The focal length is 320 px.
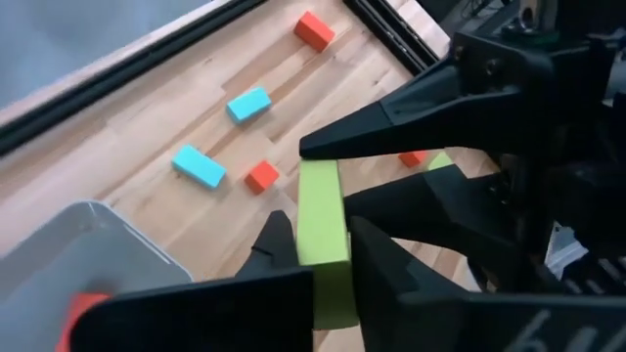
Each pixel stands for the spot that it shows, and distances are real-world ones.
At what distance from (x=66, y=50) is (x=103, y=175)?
1189mm

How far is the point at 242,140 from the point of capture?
44.1cm

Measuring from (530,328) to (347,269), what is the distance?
5.1 cm

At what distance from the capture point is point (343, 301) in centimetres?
9.1

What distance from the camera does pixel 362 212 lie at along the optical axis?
0.140 meters

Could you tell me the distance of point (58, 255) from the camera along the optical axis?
0.318 metres

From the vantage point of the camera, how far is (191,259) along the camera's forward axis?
370 millimetres

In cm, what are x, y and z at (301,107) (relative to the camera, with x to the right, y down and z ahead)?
(-2.1, -11.3, 49.9)

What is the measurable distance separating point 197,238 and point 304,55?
0.340 metres

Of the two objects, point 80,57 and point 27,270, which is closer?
point 27,270

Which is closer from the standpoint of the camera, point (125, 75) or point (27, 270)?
point (27, 270)

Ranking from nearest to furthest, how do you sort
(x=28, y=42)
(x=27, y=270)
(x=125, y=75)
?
(x=27, y=270) → (x=125, y=75) → (x=28, y=42)

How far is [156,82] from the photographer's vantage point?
0.415 metres

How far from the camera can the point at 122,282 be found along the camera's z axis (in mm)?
336

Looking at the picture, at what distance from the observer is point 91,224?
0.330 meters

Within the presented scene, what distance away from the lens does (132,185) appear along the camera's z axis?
36.9 centimetres

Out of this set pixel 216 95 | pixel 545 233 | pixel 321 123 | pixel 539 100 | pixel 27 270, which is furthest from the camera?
pixel 321 123

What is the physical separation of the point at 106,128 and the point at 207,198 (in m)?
0.144

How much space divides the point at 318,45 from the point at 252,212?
0.310 meters

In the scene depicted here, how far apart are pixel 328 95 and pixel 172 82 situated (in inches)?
9.33

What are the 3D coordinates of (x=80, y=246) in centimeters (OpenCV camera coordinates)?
(-24.6, 7.2, 32.9)

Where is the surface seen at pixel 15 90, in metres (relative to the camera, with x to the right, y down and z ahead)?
(-1.041, -0.306, 1.088)

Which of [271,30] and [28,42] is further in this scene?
[28,42]
